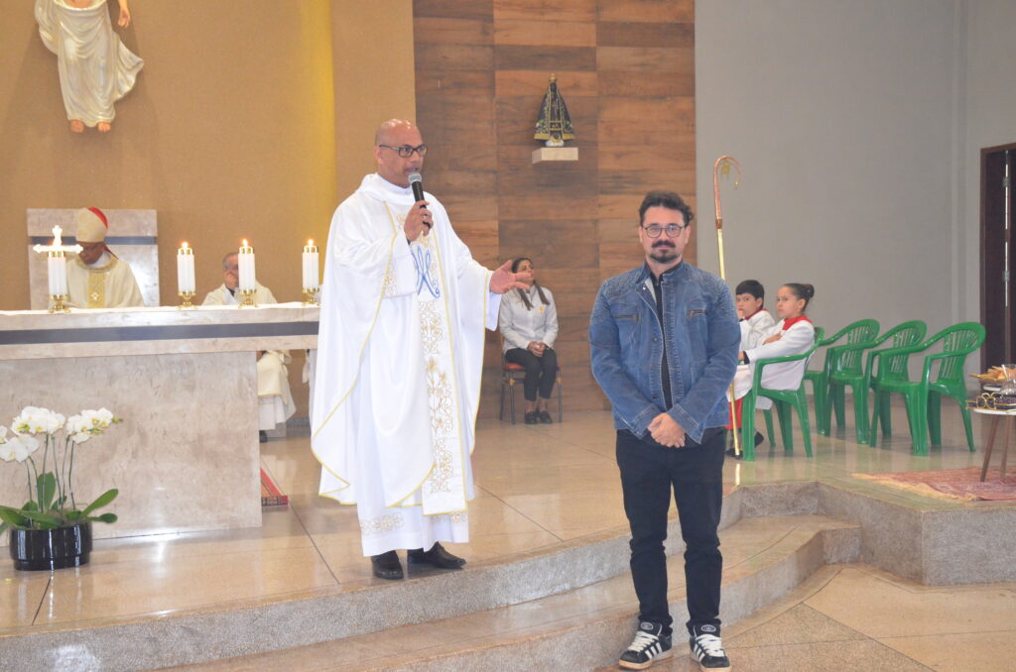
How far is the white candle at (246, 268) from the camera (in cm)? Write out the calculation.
Edges: (246, 239), (246, 292)
Real size ≈ 24.5 cm
Size in pixels = 292 − 239 = 53 px
Focal length ≈ 1060 px
Depth = focal length × real size ÷ size in pixels = 1060 × 24.5 ÷ 53 = 490.0 cm
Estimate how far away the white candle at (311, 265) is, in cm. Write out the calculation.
Edges: (310, 238), (310, 291)
Real size ≈ 25.4 cm
Size in pixels = 291 − 238 = 53 px
Depth = focal length × real size ÷ size in pixels = 1060 × 25.4 ÷ 53 = 508.0 cm
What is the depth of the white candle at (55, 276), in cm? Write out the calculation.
Edges: (56, 250), (57, 296)
Real size ≈ 20.0 cm
Size in pixels = √((57 − 56)² + (296 − 250)²) = 46 px
Depth = focal length × real size ÷ size in pixels = 1060 × 20.0 ÷ 46 = 460.9 cm
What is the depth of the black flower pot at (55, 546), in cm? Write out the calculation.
Edges: (9, 551), (92, 544)
Real size ≈ 31.6 cm
Size in pixels = √((92 − 9)² + (551 − 544)²) = 83 px
Depth = focal length × real size ÷ size in pixels = 1060 × 31.6 ÷ 83 = 403.6 cm
